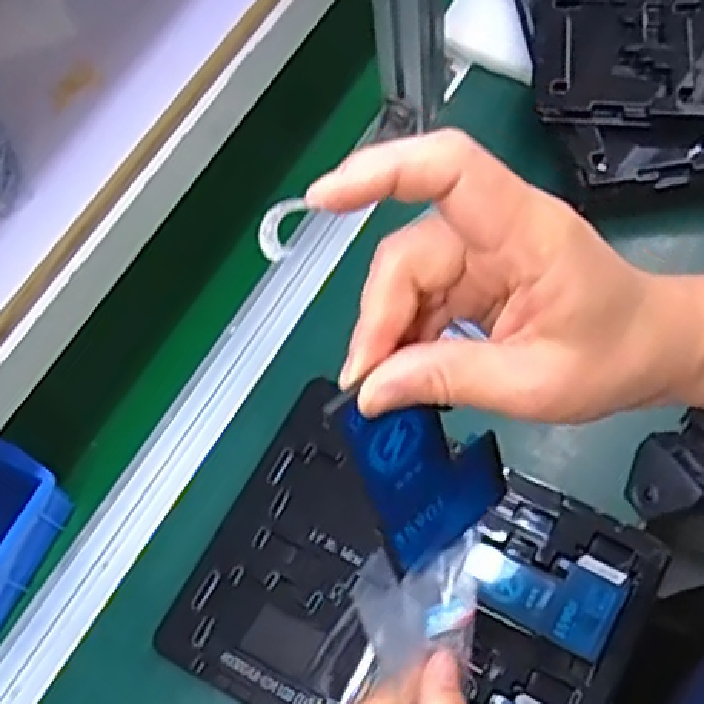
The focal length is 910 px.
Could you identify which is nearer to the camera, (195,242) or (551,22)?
(551,22)

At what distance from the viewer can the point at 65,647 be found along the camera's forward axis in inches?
24.85

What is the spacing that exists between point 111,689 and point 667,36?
0.659 m

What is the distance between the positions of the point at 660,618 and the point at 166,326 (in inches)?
22.64

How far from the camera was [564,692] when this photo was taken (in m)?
0.563

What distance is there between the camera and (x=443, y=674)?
346 mm

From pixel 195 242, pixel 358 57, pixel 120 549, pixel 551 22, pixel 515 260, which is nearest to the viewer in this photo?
pixel 515 260

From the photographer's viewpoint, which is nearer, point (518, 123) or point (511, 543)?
point (511, 543)

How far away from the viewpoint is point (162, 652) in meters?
0.598

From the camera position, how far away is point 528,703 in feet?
1.842

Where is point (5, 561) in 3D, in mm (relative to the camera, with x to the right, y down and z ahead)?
(-232, 141, 614)

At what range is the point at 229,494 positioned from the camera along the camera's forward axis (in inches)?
25.03

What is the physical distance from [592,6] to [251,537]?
0.515 meters

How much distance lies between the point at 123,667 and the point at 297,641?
0.121 meters

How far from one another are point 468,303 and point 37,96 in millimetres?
323

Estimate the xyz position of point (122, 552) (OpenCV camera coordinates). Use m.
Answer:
(-0.163, 0.143, 0.649)

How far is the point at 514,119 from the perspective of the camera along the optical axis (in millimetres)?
779

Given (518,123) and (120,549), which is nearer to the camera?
(120,549)

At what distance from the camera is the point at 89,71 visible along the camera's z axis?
1.742ft

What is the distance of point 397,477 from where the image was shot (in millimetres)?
327

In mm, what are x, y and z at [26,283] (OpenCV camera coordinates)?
(-170, -35, 482)

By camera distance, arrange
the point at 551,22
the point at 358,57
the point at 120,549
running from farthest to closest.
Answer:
the point at 358,57 → the point at 551,22 → the point at 120,549

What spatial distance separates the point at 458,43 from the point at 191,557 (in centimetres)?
51.4
